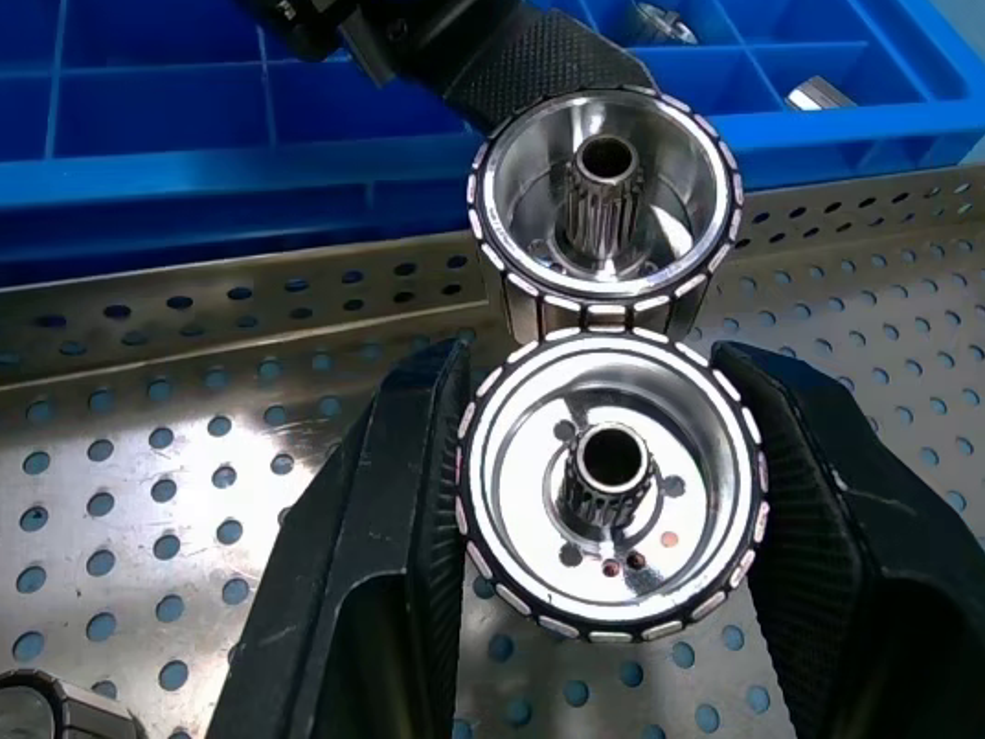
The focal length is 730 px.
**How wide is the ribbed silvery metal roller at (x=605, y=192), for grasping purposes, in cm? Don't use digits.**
Three centimetres

